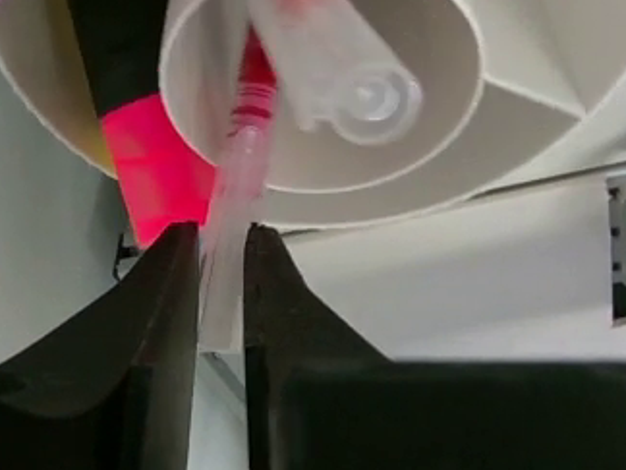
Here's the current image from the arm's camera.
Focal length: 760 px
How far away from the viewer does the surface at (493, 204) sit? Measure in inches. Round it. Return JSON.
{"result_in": 14}
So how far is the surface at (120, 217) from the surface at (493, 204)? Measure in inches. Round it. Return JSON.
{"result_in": 8}
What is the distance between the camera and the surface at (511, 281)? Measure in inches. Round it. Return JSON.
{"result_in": 16}
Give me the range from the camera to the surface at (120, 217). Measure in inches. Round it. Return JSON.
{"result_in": 17}
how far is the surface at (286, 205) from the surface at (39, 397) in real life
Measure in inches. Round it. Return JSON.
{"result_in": 6}
